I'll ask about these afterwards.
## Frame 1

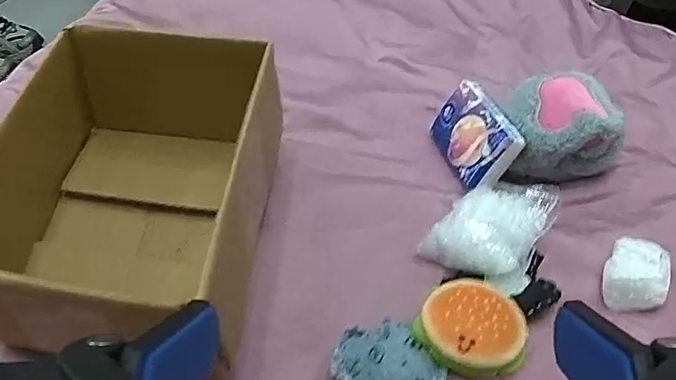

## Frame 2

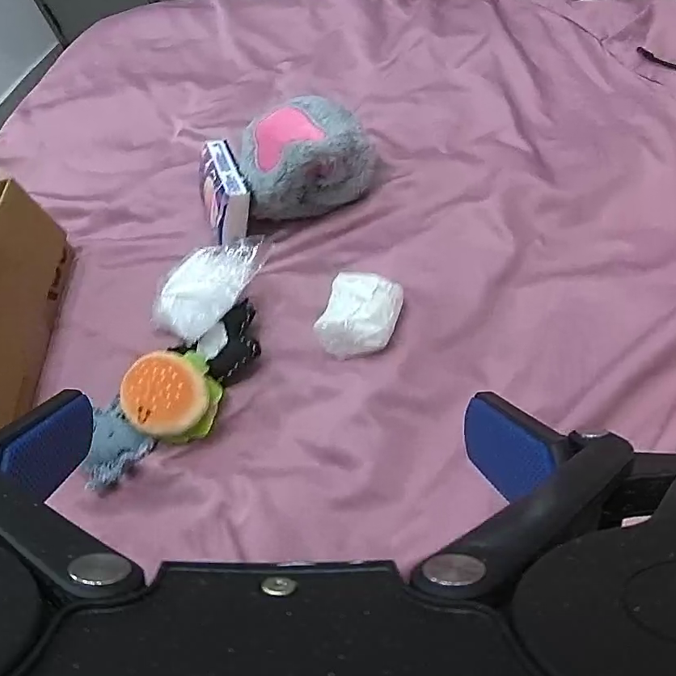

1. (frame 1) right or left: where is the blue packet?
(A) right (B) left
A
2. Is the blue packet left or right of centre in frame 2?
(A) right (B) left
B
